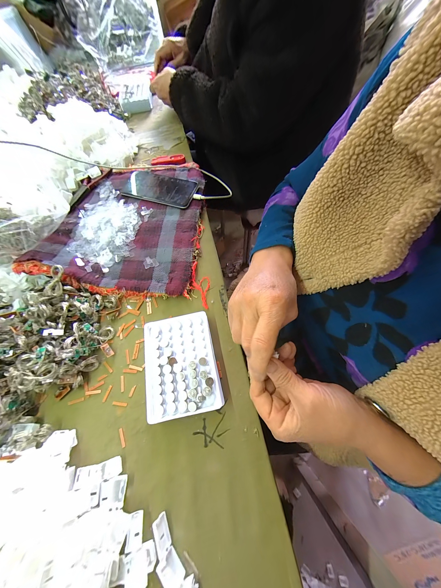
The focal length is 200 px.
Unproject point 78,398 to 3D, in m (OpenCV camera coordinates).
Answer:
(-0.203, 0.149, 0.279)

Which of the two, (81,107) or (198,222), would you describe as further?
(81,107)

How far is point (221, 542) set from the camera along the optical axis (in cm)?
20.6

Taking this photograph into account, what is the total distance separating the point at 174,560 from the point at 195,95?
803 millimetres

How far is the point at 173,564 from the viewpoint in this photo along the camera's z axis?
19.9cm

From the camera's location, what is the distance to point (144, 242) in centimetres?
37.2

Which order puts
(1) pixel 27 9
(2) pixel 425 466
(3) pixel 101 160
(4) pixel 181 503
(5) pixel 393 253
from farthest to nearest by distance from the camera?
(1) pixel 27 9 → (3) pixel 101 160 → (4) pixel 181 503 → (2) pixel 425 466 → (5) pixel 393 253

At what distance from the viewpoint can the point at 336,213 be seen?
0.207 meters

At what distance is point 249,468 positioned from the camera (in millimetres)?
227

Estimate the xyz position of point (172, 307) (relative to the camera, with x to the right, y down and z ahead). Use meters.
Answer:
(-0.081, 0.023, 0.327)

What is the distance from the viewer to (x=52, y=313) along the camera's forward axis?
0.302 meters

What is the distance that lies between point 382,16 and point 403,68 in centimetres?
224.9

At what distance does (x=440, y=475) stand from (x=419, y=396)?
79 millimetres

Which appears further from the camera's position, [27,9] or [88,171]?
[27,9]

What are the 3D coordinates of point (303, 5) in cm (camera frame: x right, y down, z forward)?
(14.7, -50.9, 34.4)

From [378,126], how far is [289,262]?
0.136 meters

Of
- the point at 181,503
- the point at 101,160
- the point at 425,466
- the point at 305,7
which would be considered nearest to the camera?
the point at 425,466

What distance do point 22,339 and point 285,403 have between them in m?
0.351

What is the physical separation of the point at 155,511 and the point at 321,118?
86.5 cm

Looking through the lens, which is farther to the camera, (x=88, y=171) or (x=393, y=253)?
(x=88, y=171)

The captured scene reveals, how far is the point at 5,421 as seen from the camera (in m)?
0.253

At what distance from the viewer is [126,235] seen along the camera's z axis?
0.379 metres

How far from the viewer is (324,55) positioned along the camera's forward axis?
1.369 feet
